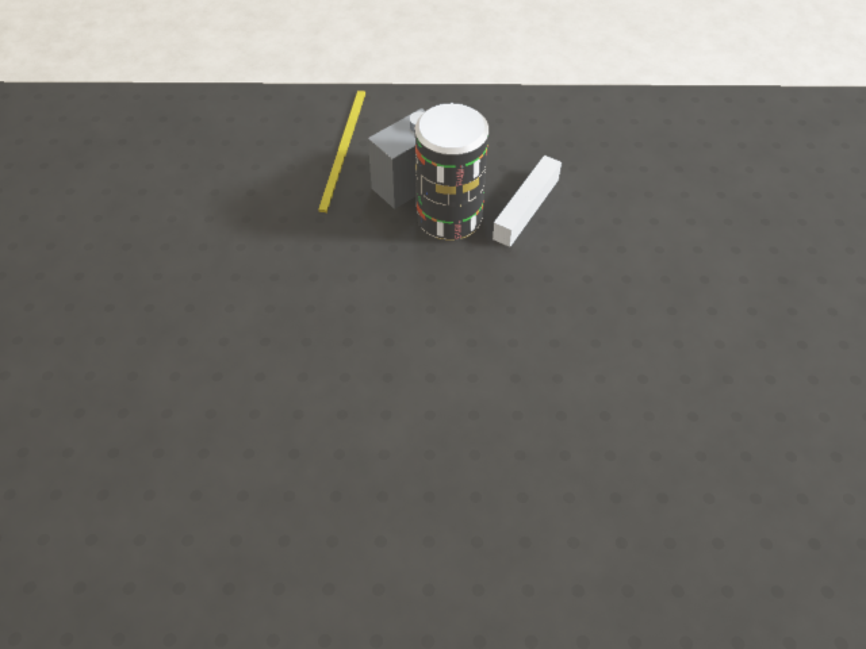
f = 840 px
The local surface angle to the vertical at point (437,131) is 90 degrees.
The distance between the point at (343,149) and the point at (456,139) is 0.20 meters.
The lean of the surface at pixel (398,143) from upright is 90 degrees.
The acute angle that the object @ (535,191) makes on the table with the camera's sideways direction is 59 degrees.
